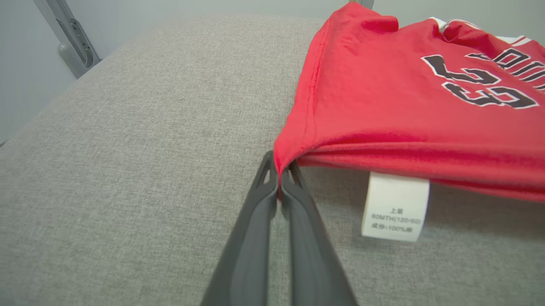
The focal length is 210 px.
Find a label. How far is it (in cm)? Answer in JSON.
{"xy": [394, 206], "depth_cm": 10.0}
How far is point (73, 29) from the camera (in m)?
0.74
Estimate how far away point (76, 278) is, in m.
0.11
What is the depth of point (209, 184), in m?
0.14
